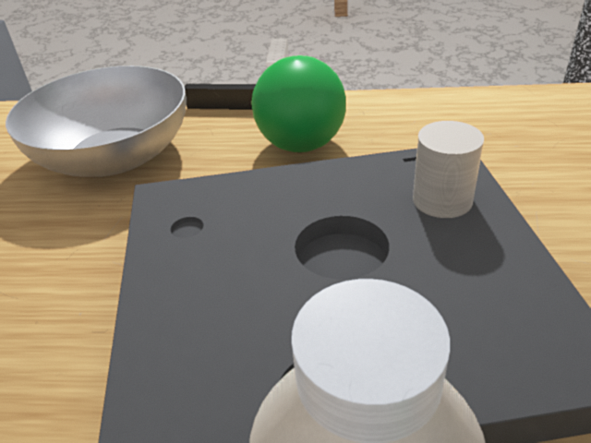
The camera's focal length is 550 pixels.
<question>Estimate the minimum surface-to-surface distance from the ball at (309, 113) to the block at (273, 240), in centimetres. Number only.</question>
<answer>2.3</answer>
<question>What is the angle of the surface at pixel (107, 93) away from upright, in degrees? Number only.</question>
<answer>31</answer>
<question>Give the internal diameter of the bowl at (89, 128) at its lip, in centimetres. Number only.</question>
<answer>12.0</answer>
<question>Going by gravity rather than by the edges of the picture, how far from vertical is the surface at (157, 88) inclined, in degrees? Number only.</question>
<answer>22</answer>
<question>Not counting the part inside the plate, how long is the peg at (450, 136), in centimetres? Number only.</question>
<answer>4.2</answer>
